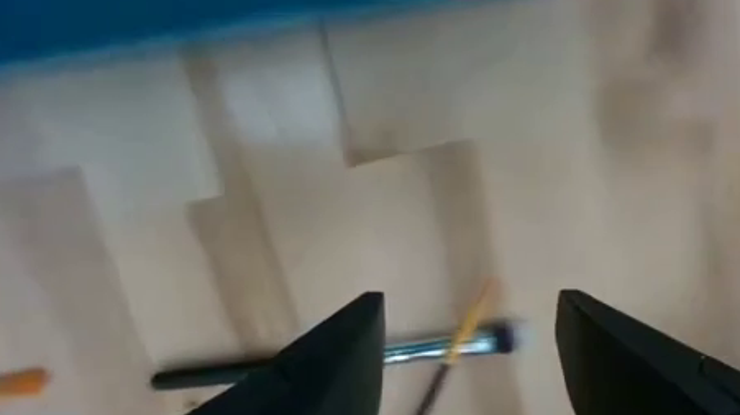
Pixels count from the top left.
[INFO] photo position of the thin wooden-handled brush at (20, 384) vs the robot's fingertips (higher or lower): Lower.
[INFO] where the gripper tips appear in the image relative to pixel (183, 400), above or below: Above.
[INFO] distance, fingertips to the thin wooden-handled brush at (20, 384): 18.5 cm.
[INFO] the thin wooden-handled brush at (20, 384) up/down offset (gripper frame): Down 6.6 cm.
